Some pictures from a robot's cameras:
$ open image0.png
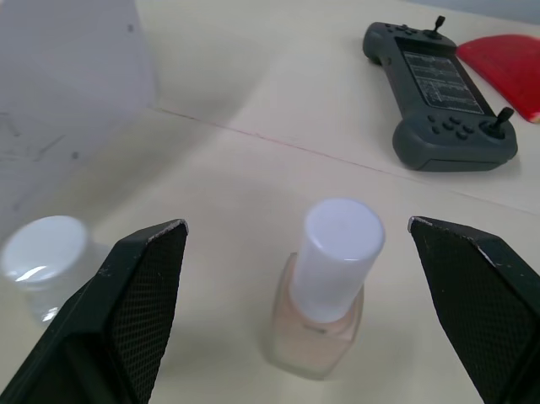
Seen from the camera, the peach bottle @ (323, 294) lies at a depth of 10 cm.
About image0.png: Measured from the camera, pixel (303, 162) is 26 cm away.
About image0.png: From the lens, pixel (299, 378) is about 16 cm away.
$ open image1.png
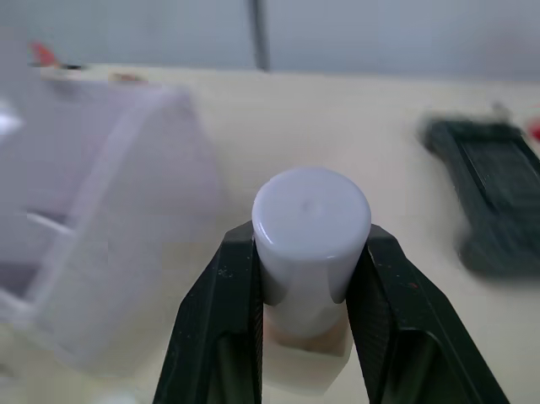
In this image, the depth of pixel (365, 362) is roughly 7 cm.
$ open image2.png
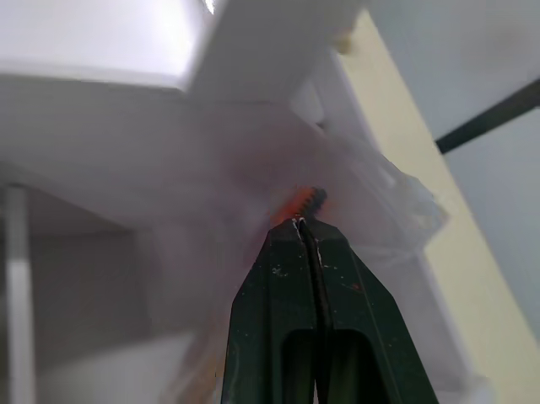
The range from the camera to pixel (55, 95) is 8 cm.
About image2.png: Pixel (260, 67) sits 10 cm from the camera.
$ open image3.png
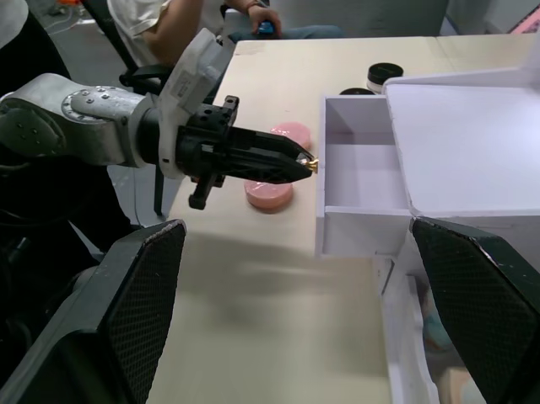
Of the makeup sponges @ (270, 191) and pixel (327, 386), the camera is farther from the makeup sponges @ (270, 191).
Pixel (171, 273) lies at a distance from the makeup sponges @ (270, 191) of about 28 cm.
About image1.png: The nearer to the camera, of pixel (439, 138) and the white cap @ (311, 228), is the white cap @ (311, 228).
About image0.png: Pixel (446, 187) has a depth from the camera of 25 cm.
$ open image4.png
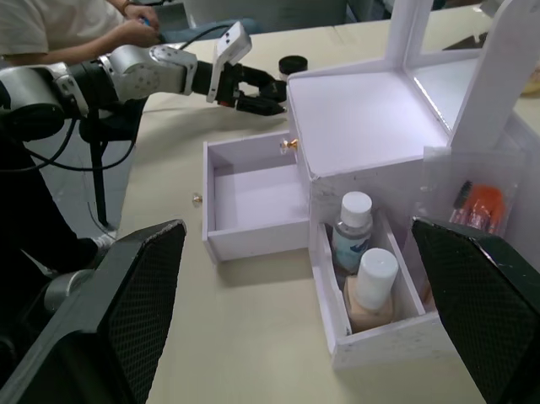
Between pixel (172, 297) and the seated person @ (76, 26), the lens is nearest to pixel (172, 297).
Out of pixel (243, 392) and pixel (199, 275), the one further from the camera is pixel (199, 275).
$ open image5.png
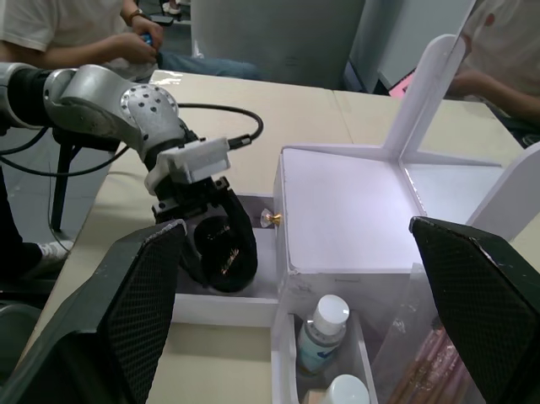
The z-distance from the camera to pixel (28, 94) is 32 cm.
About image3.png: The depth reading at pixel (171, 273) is 9 cm.
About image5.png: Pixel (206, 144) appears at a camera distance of 26 cm.
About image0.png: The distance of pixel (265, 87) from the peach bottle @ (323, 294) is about 27 cm.
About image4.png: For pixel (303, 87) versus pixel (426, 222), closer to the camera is pixel (426, 222).
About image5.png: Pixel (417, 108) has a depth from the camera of 32 cm.
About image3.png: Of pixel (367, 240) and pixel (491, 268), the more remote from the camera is pixel (367, 240).
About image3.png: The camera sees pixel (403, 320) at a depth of 22 cm.
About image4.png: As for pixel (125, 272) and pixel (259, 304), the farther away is pixel (259, 304).
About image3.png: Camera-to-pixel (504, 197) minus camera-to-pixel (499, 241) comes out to 12 cm.
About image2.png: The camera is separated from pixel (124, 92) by 9 cm.
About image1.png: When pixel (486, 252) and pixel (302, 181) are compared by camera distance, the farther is pixel (486, 252).
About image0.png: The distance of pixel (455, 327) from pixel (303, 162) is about 20 cm.
